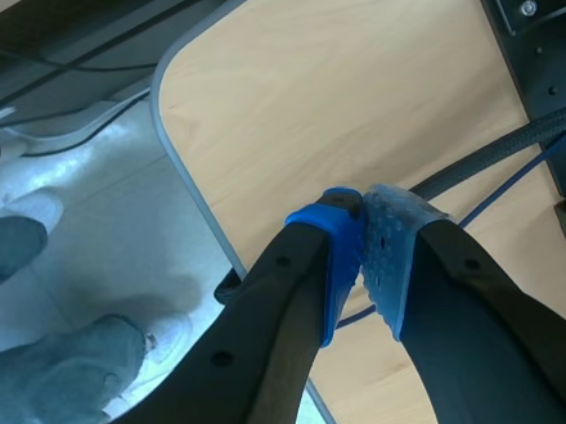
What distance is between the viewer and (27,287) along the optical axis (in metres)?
1.21

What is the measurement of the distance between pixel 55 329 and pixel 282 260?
128.8cm

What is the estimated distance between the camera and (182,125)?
0.36 meters

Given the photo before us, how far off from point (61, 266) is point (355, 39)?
3.425ft

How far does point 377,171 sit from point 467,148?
0.07 metres

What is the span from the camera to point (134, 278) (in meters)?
1.20

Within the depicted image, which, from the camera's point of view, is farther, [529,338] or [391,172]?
[391,172]

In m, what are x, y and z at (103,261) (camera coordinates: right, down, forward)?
(-0.408, 0.112, 1.188)

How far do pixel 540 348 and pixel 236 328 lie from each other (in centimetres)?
4.4

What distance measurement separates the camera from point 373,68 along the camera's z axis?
0.35m

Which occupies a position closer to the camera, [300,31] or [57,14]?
[300,31]

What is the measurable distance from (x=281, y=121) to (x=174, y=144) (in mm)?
78

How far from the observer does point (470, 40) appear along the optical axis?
34.2 centimetres

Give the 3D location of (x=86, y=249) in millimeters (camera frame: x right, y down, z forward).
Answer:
(-443, 85, 1181)

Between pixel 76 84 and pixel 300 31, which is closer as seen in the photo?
pixel 300 31

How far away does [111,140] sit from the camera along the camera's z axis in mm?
1114

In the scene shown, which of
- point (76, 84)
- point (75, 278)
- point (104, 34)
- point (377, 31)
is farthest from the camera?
point (75, 278)

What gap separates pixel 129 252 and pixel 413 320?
1140 millimetres

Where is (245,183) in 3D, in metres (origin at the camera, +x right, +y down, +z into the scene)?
(-0.027, -0.022, 0.373)

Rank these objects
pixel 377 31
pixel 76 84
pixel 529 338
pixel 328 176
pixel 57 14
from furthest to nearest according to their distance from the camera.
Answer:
pixel 76 84
pixel 57 14
pixel 328 176
pixel 377 31
pixel 529 338

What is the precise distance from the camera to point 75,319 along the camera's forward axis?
1.23 metres

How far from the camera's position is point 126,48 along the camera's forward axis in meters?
0.62

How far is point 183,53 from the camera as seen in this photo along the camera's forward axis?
13.74 inches
